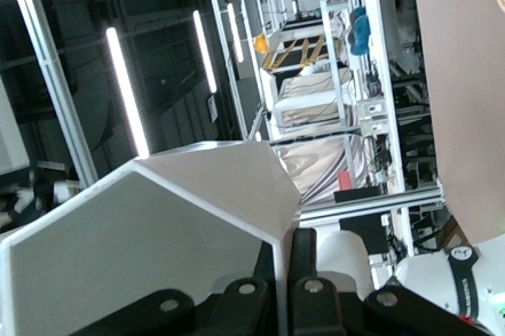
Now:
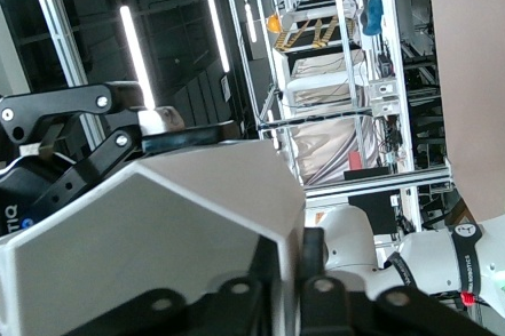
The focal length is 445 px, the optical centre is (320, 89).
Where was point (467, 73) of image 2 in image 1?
[457, 95]
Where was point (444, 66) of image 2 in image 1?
[434, 87]
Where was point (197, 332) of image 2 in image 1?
on the gripper
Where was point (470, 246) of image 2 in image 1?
[466, 269]
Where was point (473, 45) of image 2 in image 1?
[463, 67]
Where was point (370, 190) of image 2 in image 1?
[361, 212]
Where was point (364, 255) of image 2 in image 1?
[361, 281]
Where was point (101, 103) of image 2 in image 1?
moved
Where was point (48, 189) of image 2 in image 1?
hidden
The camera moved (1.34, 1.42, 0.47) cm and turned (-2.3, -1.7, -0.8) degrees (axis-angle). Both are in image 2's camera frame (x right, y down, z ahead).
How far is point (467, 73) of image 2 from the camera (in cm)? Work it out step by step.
Same point in image 1: (457, 95)
Lens distortion: small
With the camera's turn undone = (457, 95) rotated by (2.3, 1.7, 0.8) degrees = (472, 79)
Shift in y = 79 - 73 = 6 px, too small to triangulate
Depth by eye: about 111.9 cm
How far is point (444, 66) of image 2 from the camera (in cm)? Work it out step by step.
Same point in image 1: (434, 87)
Lens distortion: small
With the camera's turn undone = (434, 87) rotated by (2.3, 1.7, 0.8) degrees = (448, 71)
Shift in y = 71 - 66 = 5 px, too small to triangulate
Depth by eye: about 138.5 cm
